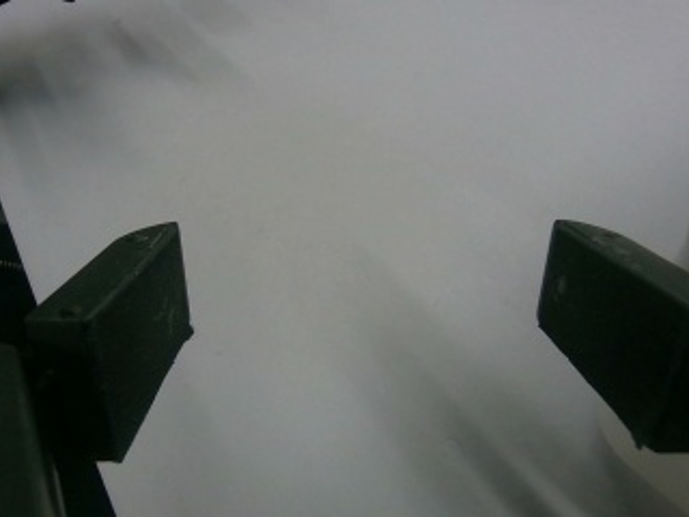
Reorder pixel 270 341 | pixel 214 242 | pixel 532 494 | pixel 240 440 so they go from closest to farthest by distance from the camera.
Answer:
1. pixel 532 494
2. pixel 240 440
3. pixel 270 341
4. pixel 214 242

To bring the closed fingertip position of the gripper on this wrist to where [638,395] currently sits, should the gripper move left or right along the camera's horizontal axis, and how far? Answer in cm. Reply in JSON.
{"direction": "right", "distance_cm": 4.3}

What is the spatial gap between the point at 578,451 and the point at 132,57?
0.363 m

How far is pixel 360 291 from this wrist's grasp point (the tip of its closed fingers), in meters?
0.074

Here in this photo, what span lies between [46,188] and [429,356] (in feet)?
0.785

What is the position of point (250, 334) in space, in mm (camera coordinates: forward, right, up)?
(185, -37, -30)

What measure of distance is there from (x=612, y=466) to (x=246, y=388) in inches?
4.69

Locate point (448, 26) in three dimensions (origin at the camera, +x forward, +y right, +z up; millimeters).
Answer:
(282, 63, 139)

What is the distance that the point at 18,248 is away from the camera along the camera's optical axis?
258 mm

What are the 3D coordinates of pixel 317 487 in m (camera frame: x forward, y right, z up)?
(0.147, -0.009, -0.073)

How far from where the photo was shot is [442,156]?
0.221 meters

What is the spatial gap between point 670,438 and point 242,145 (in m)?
0.228

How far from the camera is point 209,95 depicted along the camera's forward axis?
0.947ft

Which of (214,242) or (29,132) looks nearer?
(214,242)

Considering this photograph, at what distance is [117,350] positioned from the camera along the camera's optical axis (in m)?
0.072

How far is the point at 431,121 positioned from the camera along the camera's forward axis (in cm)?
23.6

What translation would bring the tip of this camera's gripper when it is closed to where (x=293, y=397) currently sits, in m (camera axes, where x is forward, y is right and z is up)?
(0.053, -0.024, -0.043)

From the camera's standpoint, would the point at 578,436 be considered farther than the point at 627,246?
Yes

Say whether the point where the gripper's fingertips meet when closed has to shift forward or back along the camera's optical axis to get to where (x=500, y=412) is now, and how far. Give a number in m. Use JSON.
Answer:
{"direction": "forward", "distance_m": 0.038}

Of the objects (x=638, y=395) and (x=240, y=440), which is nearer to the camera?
(x=638, y=395)

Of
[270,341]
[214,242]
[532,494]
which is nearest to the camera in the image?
[532,494]

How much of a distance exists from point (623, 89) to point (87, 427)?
0.832ft

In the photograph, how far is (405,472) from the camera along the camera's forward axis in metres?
0.145

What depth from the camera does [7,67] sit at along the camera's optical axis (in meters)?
0.367

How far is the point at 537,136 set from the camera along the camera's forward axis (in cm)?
21.7

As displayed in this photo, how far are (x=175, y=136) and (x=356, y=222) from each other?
0.440ft

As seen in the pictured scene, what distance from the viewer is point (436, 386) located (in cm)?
15.9
